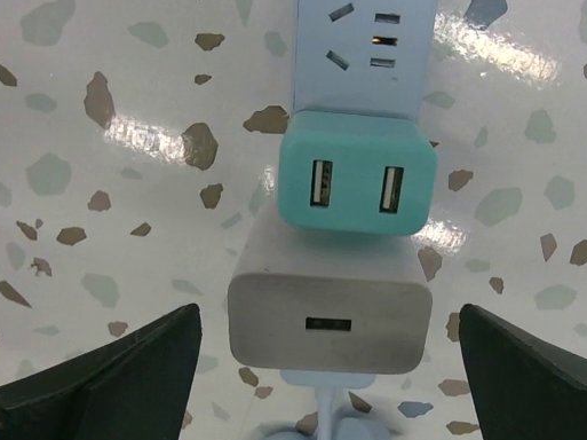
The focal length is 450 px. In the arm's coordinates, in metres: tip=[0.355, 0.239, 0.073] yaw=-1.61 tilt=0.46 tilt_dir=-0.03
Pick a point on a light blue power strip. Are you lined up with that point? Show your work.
Light blue power strip: at (364, 32)
Going straight down, the gripper lands at: (328, 316)
Offset right in the image ≈ 0.011 m
Offset up in the image ≈ 0.086 m
Image right, in the arm's axes = (cos(yaw), sin(yaw)) = (cos(-1.61), sin(-1.61)) = (-0.039, -0.999)
Image up, in the arm's axes = (-sin(yaw), cos(yaw)) = (0.999, -0.039)
Move = offset right · image right + offset up · image up = 0.011 · (-0.039, -0.999) + 0.086 · (0.999, -0.039) = (0.085, -0.014) m
Target = tip + move = (0.355, 0.239) + (0.085, -0.014) = (0.440, 0.225) m
Length of the move = √(0.085² + (-0.014)²) = 0.086 m
Lined up (within 0.02 m)? 0.086 ≥ 0.02, so no
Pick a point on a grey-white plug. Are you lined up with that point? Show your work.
Grey-white plug: at (330, 319)
Going straight down, the gripper lands at: (328, 316)
Offset right in the image ≈ 0.000 m
Offset up in the image ≈ 0.015 m
Image right, in the arm's axes = (cos(yaw), sin(yaw)) = (cos(-1.61), sin(-1.61)) = (-0.039, -0.999)
Image up, in the arm's axes = (-sin(yaw), cos(yaw)) = (0.999, -0.039)
Move = offset right · image right + offset up · image up = 0.000 · (-0.039, -0.999) + 0.015 · (0.999, -0.039) = (0.015, -0.001) m
Target = tip + move = (0.355, 0.239) + (0.015, -0.001) = (0.370, 0.238) m
Length of the move = √(0.015² + (-0.001)²) = 0.015 m
Lined up (within 0.02 m)? 0.015 < 0.02, so yes
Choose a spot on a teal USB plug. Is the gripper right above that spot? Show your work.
Teal USB plug: at (354, 181)
Going straight down, the gripper lands at: (328, 316)
Offset right in the image ≈ 0.006 m
Offset up in the image ≈ 0.050 m
Image right, in the arm's axes = (cos(yaw), sin(yaw)) = (cos(-1.61), sin(-1.61)) = (-0.039, -0.999)
Image up, in the arm's axes = (-sin(yaw), cos(yaw)) = (0.999, -0.039)
Move = offset right · image right + offset up · image up = 0.006 · (-0.039, -0.999) + 0.050 · (0.999, -0.039) = (0.050, -0.008) m
Target = tip + move = (0.355, 0.239) + (0.050, -0.008) = (0.405, 0.231) m
Length of the move = √(0.050² + (-0.008)²) = 0.051 m
Lined up (within 0.02 m)? 0.051 ≥ 0.02, so no
